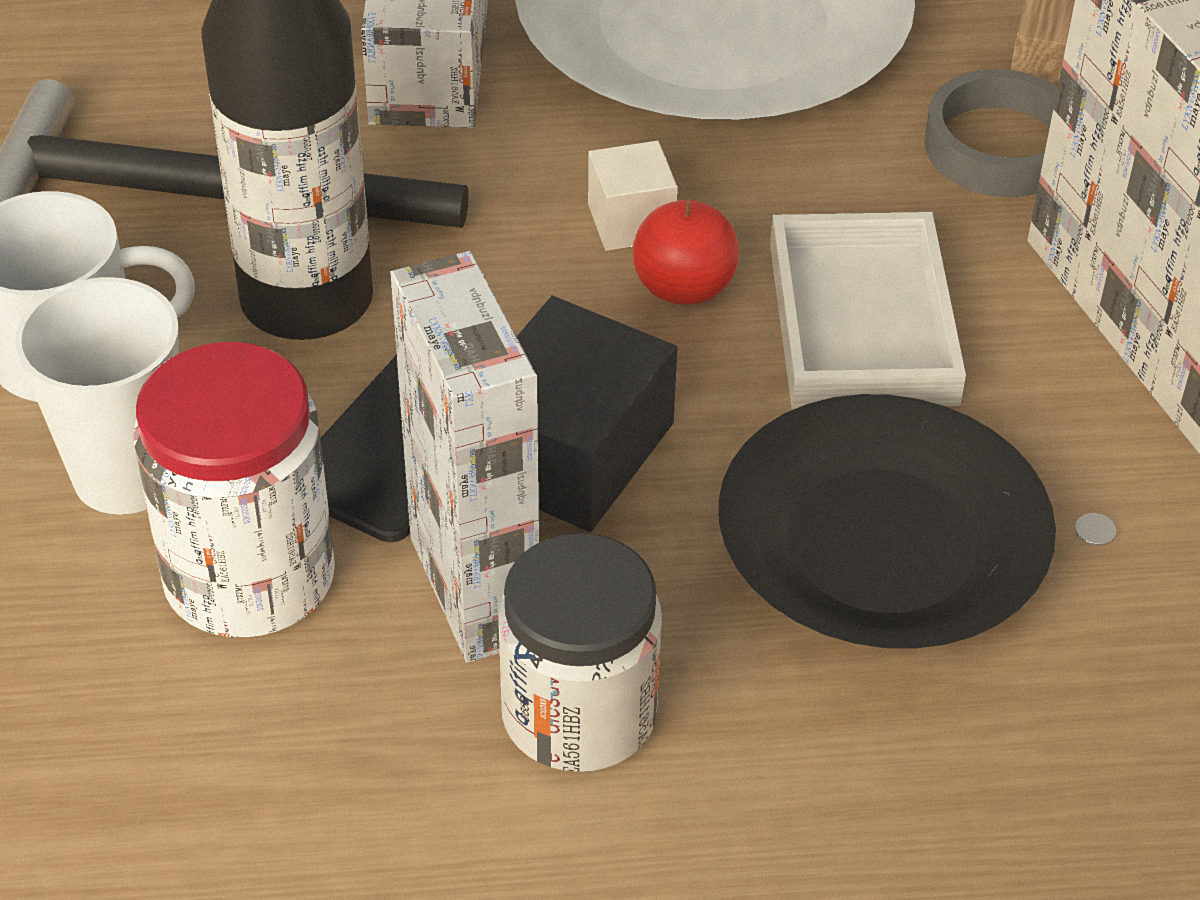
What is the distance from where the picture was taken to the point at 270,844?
1066mm

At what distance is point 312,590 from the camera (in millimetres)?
1142

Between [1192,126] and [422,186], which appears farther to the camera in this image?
[422,186]

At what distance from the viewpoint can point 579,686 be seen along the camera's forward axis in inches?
40.90

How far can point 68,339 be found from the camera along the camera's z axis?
1.180m

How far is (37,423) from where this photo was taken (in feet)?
4.082

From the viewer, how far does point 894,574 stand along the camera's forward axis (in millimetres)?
1174

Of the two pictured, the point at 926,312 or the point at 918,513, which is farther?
the point at 926,312

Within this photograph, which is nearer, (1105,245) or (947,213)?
(1105,245)

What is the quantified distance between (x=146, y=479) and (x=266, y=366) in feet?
0.253

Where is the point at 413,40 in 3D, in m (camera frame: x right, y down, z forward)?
(-0.111, -0.243, 1.368)

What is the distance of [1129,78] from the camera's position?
119.6cm

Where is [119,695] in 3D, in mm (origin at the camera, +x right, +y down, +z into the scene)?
(-234, 119, 1122)

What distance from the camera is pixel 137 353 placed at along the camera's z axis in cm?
119.6

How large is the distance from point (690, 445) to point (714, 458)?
0.016m

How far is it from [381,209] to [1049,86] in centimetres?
41.6

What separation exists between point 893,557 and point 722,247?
0.210m
